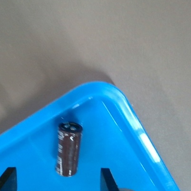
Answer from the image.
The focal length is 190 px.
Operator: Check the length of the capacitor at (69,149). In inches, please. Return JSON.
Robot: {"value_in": 2.7}
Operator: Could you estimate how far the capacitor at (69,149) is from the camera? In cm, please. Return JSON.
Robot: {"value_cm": 21.2}
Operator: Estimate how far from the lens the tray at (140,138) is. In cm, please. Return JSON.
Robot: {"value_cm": 19.9}
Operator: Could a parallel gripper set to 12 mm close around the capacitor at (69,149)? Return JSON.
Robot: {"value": false}
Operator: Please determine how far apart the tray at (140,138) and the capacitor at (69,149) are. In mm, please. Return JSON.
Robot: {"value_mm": 79}
